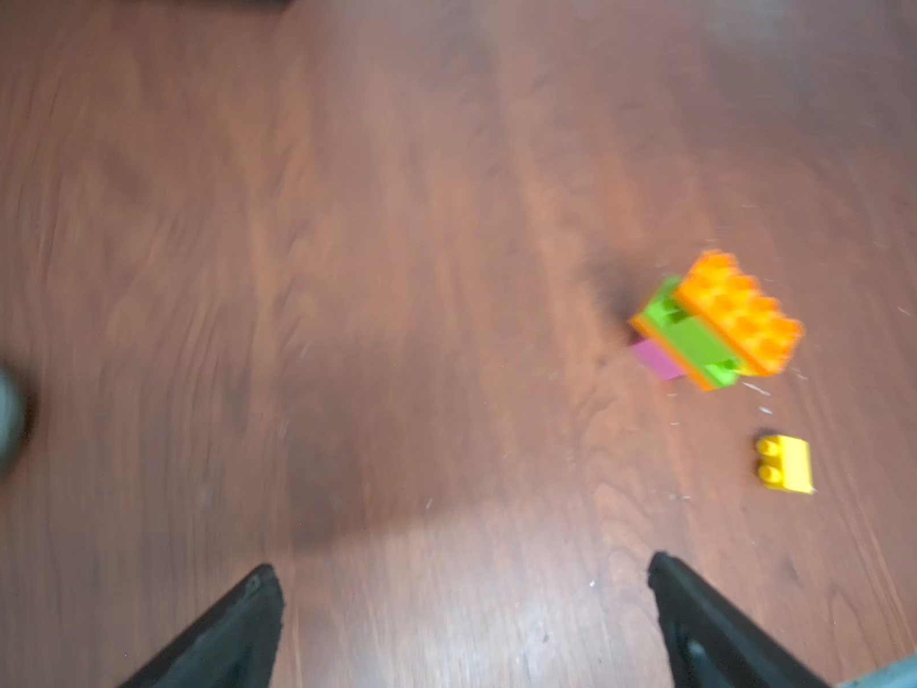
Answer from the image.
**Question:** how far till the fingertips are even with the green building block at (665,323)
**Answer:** 0.166 meters

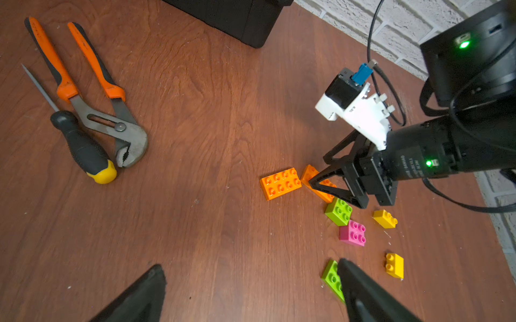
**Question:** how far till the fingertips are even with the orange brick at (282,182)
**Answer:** 0.180 meters

